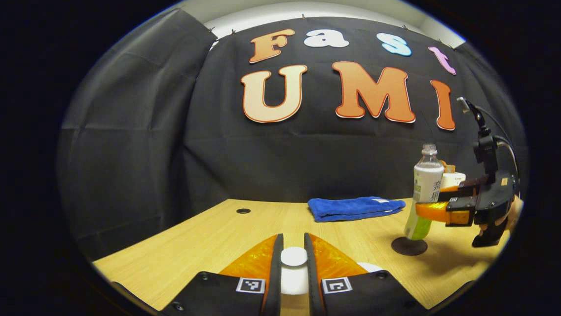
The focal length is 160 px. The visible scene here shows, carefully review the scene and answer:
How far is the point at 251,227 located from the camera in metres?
0.437

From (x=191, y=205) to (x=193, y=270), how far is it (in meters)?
0.650

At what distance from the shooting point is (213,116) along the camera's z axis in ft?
2.488

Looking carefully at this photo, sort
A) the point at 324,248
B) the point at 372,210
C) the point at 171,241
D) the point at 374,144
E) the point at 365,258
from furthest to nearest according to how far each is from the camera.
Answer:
the point at 374,144 > the point at 372,210 > the point at 171,241 > the point at 365,258 > the point at 324,248

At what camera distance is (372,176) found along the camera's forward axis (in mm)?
584

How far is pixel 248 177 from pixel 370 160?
0.551 m

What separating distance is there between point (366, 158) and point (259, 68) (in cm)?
72.1

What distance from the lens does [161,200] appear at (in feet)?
1.703

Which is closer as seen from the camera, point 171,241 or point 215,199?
point 171,241

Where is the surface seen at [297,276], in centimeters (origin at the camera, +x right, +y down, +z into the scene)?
(1.0, 9.1, 7.9)

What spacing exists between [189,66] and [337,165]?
3.312 feet

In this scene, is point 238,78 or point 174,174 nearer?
point 174,174

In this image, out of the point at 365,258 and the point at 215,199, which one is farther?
the point at 215,199

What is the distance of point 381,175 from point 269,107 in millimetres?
602

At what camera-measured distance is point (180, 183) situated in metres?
0.691

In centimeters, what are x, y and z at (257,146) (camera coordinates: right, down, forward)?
(-10.5, -5.7, 70.4)

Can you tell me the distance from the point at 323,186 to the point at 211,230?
18.77 inches

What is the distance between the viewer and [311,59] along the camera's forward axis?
62.4 centimetres

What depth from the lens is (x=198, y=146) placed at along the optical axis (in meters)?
0.764

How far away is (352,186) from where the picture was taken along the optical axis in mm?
612

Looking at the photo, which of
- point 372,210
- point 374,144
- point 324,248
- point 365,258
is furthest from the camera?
point 374,144

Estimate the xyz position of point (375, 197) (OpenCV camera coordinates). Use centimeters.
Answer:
(38.6, 18.1, 54.2)

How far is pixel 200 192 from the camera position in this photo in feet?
2.597
